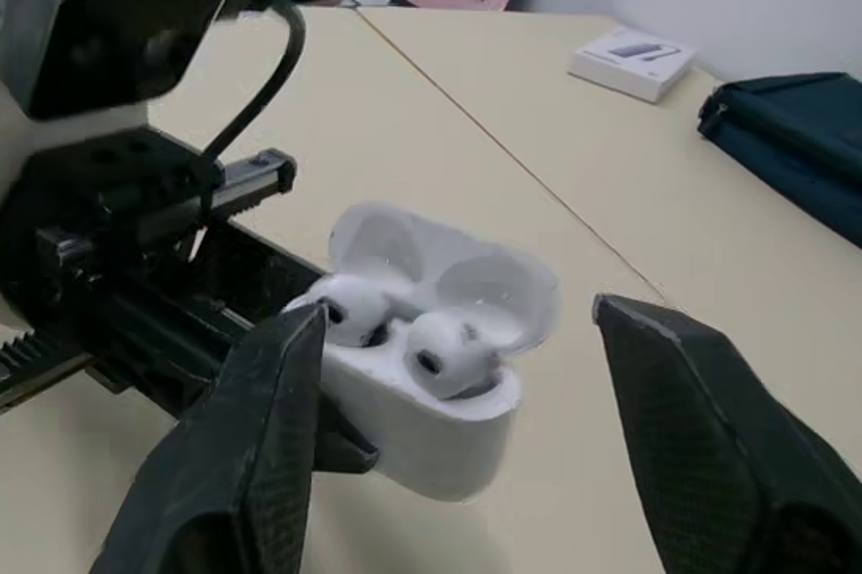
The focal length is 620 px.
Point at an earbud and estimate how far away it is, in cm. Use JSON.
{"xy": [449, 359], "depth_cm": 10.8}
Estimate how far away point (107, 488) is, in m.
0.21
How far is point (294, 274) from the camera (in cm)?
15.6
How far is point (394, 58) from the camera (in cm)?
59.4
